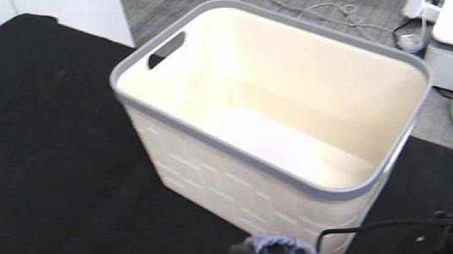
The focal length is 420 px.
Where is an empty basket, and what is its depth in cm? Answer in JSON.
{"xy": [264, 174], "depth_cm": 45.9}
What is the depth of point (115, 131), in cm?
75.7
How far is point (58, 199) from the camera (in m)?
0.667
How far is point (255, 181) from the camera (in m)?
0.484
